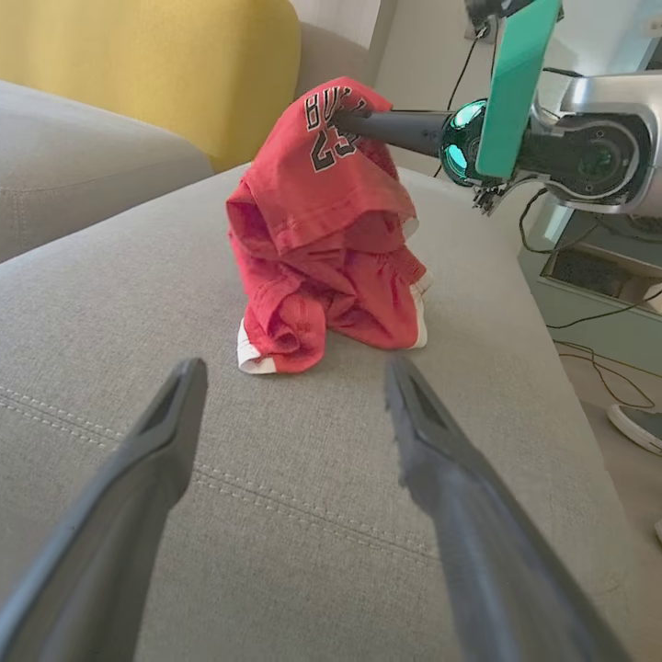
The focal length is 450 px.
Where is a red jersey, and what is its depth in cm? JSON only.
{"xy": [319, 229], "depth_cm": 28.8}
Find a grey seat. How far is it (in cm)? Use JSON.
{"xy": [88, 302], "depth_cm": 32.5}
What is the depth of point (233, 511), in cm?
24.4
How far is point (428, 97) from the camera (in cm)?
132.8
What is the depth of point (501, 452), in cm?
28.2
